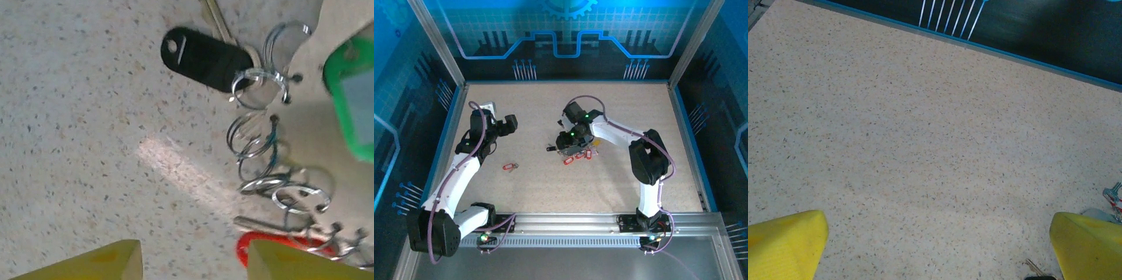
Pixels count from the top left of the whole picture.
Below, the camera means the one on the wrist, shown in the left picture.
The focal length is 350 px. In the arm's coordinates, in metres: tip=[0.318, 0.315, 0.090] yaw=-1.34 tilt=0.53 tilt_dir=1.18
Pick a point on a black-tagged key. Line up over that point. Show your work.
Black-tagged key: pixel (201, 60)
Spot straight below the gripper: (263, 177)
Error right in the image ≈ -0.030 m
Error up in the image ≈ 0.054 m
Image right, in the arm's axes = (cos(yaw), sin(yaw)) = (cos(-1.34), sin(-1.34)) = (0.229, -0.973)
Image up, in the arm's axes = (-sin(yaw), cos(yaw)) = (0.973, 0.229)
Move = error right × image right + error up × image up = -0.030 × (0.229, -0.973) + 0.054 × (0.973, 0.229) = (0.046, 0.042) m
New position = tip + move = (0.318, 0.315) + (0.046, 0.042) = (0.364, 0.357) m
Distance to move = √(0.046² + 0.042²) = 0.062 m
Already lined up (within 0.02 m)? 0.062 ≥ 0.02, so no
